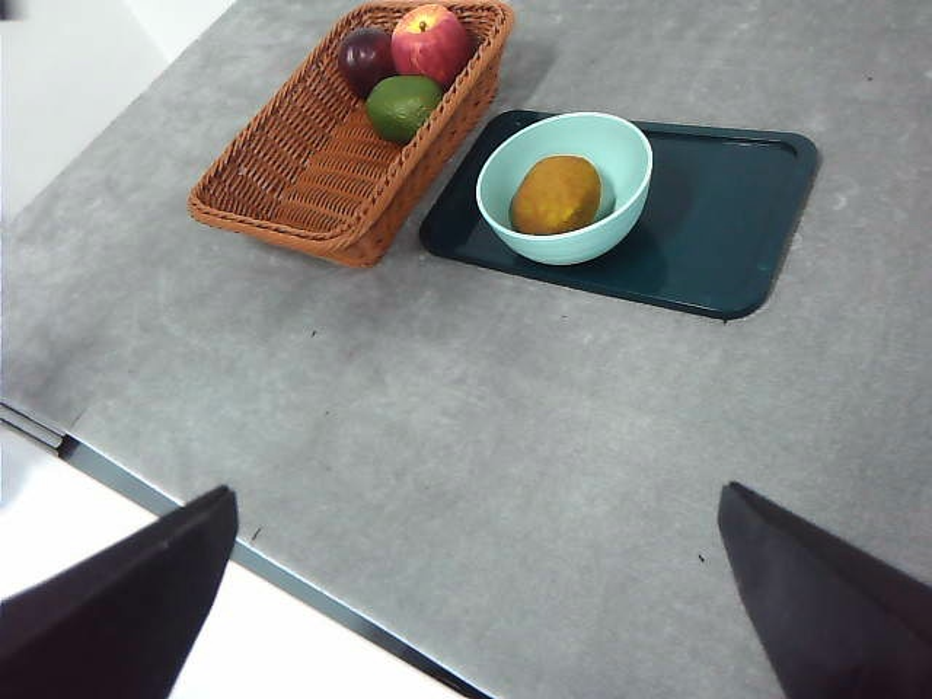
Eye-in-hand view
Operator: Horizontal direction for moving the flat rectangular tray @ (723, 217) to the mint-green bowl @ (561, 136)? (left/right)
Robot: left
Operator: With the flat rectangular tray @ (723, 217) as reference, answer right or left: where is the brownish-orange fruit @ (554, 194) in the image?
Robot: left
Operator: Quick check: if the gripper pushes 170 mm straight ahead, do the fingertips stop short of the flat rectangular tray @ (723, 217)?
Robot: yes
